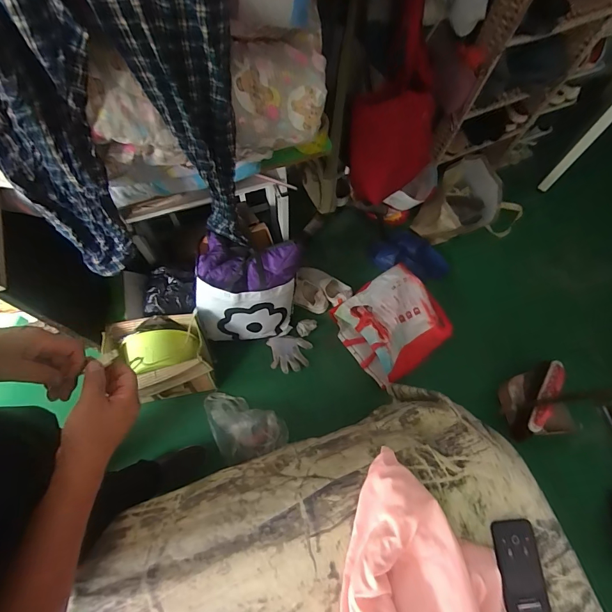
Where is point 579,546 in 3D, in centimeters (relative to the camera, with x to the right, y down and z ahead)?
(104.9, 92.5, 137.8)

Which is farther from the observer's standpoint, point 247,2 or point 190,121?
point 190,121

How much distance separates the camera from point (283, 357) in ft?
4.783

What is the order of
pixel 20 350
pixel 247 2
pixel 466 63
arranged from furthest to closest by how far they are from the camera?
pixel 466 63, pixel 247 2, pixel 20 350

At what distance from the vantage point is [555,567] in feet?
2.049

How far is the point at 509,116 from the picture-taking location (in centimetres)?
157.4

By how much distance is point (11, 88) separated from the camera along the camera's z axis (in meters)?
0.503

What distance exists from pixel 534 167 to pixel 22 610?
89.49 inches

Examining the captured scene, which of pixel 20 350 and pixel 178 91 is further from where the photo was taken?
pixel 178 91

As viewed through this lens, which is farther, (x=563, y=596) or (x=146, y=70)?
(x=563, y=596)

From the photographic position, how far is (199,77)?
1.873 feet

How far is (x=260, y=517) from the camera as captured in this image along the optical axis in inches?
25.81

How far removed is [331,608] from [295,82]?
89.5cm

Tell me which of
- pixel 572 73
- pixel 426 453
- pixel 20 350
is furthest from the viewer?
pixel 572 73

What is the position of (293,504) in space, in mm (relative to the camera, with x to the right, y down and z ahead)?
(-23, 362, 661)

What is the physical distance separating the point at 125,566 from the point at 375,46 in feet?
4.389

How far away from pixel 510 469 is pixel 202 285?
995mm

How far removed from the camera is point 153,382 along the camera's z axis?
3.996 feet

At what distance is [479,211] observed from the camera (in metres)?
1.822

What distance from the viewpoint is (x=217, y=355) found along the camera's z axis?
4.773 ft

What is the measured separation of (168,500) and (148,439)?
0.592 m

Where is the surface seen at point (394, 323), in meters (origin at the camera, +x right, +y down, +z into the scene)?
(0.339, 0.070, 1.401)

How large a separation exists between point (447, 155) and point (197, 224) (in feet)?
3.565
